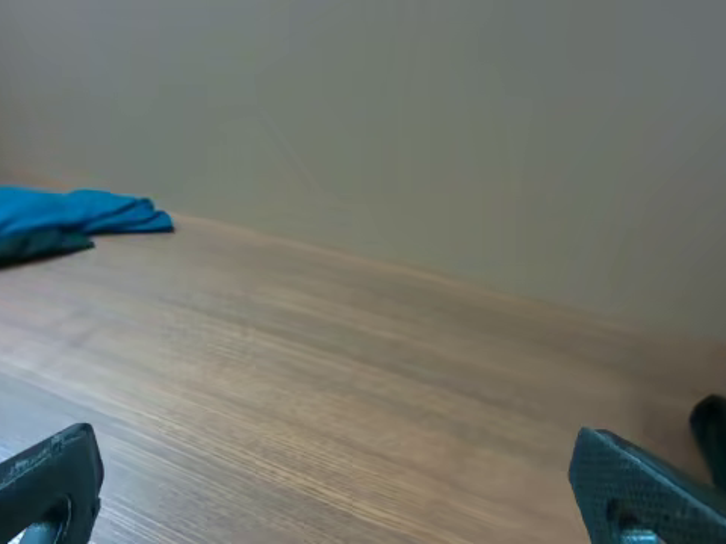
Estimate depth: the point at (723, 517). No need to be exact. 6 cm from the camera.
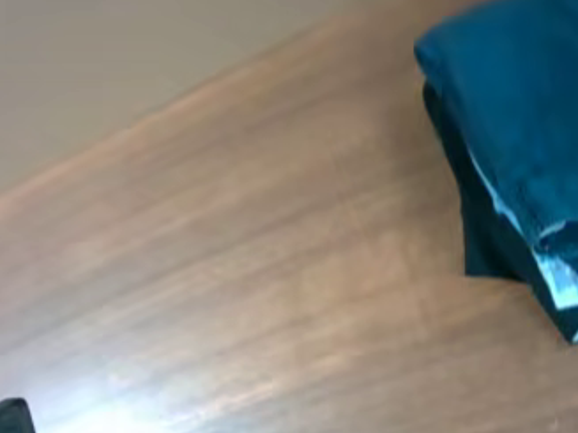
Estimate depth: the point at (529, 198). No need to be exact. 33 cm from the camera.
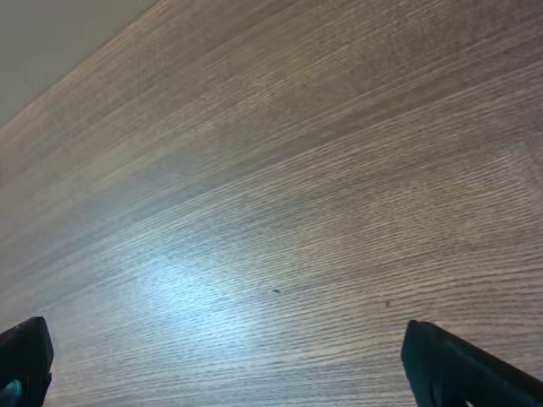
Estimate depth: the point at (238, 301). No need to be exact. 29 cm from the camera.
